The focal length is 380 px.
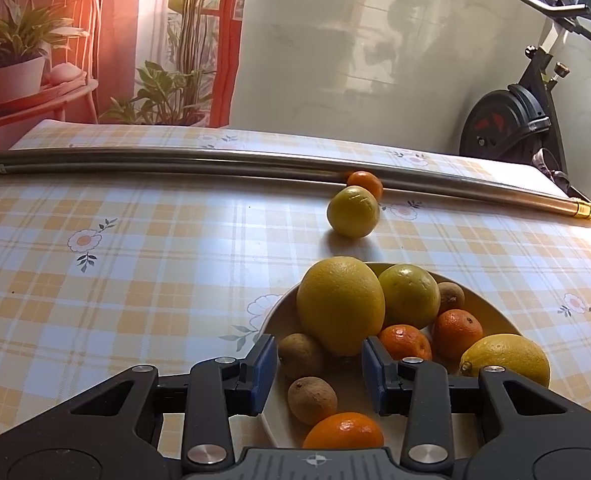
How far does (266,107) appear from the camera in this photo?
1.429m

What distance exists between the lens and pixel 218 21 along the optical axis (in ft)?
3.193

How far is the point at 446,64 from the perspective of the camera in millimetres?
1373

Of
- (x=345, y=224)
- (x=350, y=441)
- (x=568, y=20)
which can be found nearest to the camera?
(x=350, y=441)

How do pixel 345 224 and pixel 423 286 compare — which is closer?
pixel 423 286

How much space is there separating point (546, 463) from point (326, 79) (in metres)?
1.505

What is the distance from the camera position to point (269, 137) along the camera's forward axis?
1.675 ft

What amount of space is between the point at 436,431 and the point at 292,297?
0.175 meters

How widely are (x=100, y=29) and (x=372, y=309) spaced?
903 millimetres

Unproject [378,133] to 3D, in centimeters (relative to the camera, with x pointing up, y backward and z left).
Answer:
(46.7, -156.4, -35.6)

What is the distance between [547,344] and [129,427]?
32.7 cm

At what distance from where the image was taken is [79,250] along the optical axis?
0.276 meters

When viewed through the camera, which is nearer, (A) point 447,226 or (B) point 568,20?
(A) point 447,226

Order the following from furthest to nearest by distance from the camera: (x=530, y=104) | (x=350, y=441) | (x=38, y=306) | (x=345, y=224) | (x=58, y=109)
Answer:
(x=530, y=104) → (x=58, y=109) → (x=345, y=224) → (x=38, y=306) → (x=350, y=441)

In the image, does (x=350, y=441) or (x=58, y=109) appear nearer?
(x=350, y=441)

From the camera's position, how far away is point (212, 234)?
0.318 meters

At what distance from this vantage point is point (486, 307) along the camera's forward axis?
0.842ft

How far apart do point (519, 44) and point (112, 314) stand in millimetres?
1771

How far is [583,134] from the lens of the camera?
1067 mm

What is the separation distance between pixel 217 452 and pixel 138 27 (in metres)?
1.013

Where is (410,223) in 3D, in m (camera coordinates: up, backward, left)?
(0.017, -0.380, -0.120)

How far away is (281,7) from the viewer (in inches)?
46.56

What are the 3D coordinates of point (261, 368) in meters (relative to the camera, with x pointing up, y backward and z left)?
(-0.039, -0.111, 0.011)
